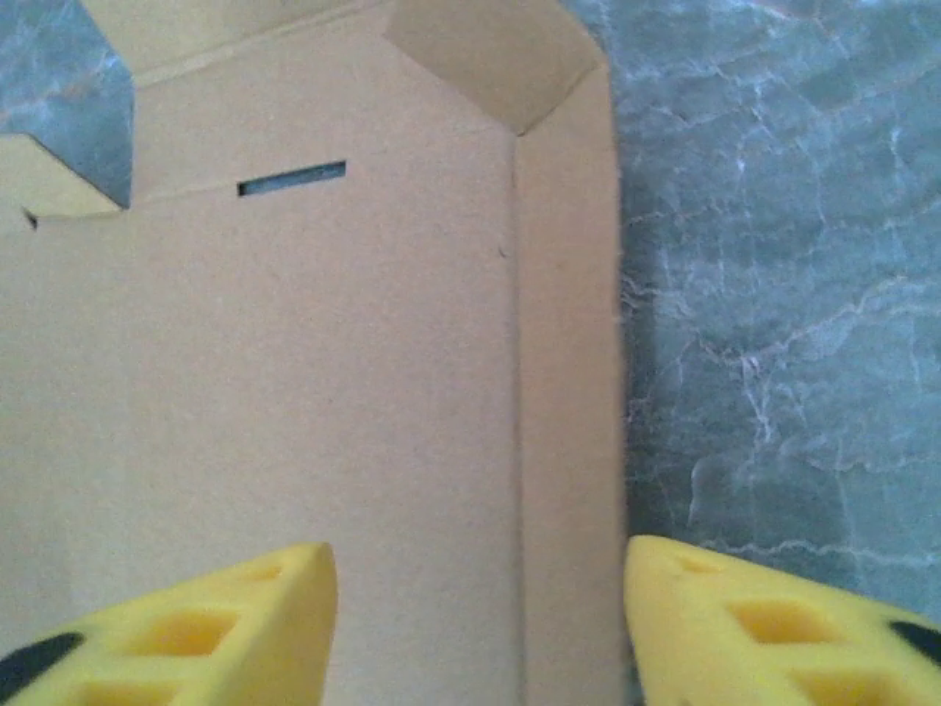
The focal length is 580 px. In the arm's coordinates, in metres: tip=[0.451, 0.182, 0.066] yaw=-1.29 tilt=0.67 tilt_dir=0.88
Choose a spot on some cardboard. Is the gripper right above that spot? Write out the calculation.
Cardboard: at (363, 361)
Where the gripper would land: (552, 516)
Error right in the picture ≈ -0.052 m
Error up in the picture ≈ 0.036 m
Picture right, in the arm's axes = (cos(yaw), sin(yaw)) = (cos(-1.29), sin(-1.29)) = (0.277, -0.961)
Picture up, in the arm's axes = (-sin(yaw), cos(yaw)) = (0.961, 0.277)
Move = error right · picture right + error up · picture up = -0.052 · (0.277, -0.961) + 0.036 · (0.961, 0.277) = (0.020, 0.060) m
New position = tip + move = (0.451, 0.182) + (0.020, 0.060) = (0.471, 0.242) m
Distance to move = √(0.020² + 0.060²) = 0.063 m
Lined up (within 0.02 m)? 0.063 ≥ 0.02, so no
